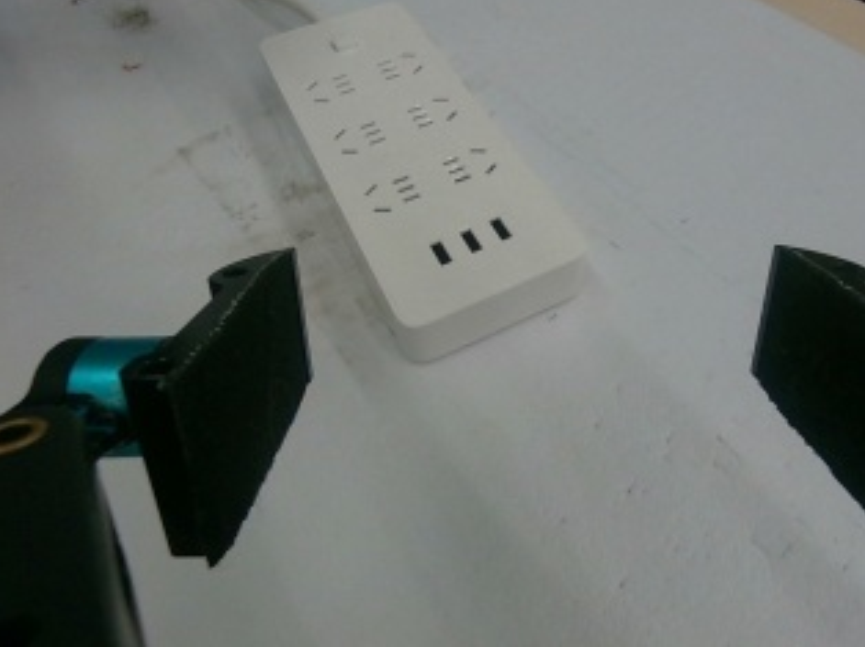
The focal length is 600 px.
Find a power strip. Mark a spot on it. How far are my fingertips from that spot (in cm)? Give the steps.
Where the fingertips would meet: pixel (531, 350), depth ≈ 11.2 cm
Power strip: pixel (466, 238), depth ≈ 25.2 cm
Forward = object depth - fingertip depth = 25.2 - 11.2 = 14.0 cm
Right of the fingertips ≈ -1.6 cm
Down from the fingertips ≈ -3.9 cm
Distance = sqrt(forward^2 + right^2 + down^2) = sqrt(14.0^2 + (-1.6)^2 + (-3.9)^2) = 14.6 cm
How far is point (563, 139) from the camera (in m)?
0.328
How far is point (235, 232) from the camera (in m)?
0.294
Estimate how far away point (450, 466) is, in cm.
22.9
